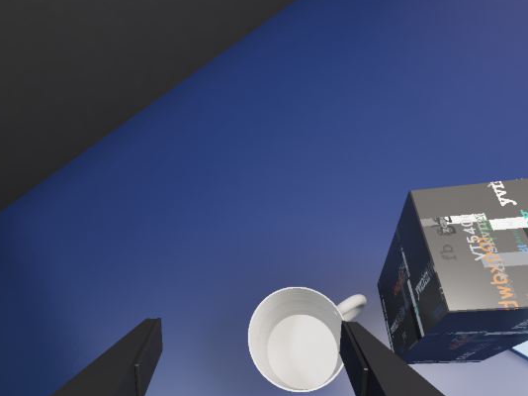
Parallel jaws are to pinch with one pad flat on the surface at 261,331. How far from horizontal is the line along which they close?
approx. 6°
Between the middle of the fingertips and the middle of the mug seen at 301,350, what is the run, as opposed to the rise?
approx. 4 cm
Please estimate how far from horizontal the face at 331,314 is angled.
approx. 85°
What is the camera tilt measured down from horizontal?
approx. 56°
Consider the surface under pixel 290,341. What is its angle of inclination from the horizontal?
approx. 0°
